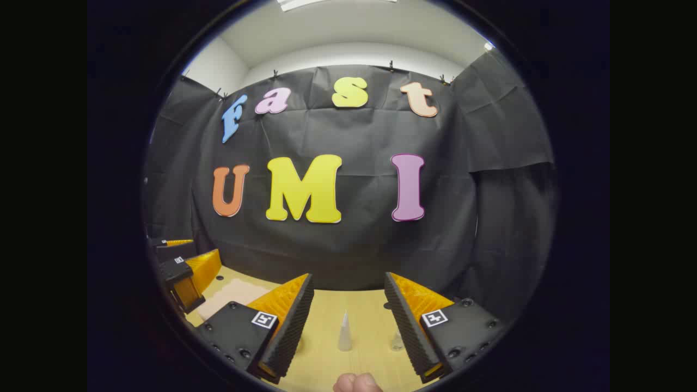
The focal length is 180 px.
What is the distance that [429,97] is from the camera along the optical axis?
2.324ft

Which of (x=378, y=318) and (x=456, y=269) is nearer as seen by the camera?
(x=378, y=318)

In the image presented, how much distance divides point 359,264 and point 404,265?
21.4cm

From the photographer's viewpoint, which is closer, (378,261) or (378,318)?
(378,318)

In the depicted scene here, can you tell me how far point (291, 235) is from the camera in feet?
2.550

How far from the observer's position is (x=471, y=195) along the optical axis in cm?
74.7

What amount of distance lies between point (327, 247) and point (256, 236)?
1.234 feet

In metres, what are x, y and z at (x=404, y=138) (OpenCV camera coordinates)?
(0.274, -0.385, 0.717)

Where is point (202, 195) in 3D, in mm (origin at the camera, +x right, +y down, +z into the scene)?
(-910, -128, 877)

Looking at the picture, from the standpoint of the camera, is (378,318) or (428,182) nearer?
(378,318)

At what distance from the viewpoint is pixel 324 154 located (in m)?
0.750

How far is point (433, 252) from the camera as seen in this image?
0.755m

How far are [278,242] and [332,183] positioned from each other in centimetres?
39.9

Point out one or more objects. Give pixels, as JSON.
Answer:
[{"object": "clear cone-capped bottle", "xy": [345, 331]}]

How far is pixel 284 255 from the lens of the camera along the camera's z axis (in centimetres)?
80.0

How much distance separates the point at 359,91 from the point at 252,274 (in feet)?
4.073

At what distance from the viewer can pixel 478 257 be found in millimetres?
739

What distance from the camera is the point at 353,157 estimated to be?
0.735 metres
